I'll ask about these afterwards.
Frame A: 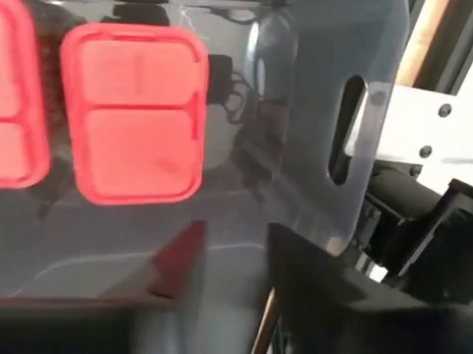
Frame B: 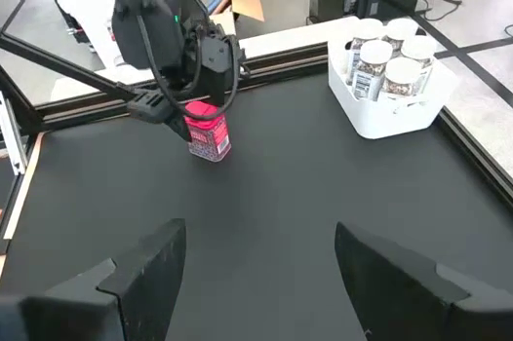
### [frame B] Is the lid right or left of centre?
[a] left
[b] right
[b] right

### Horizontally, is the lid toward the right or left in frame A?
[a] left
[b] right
[a] left

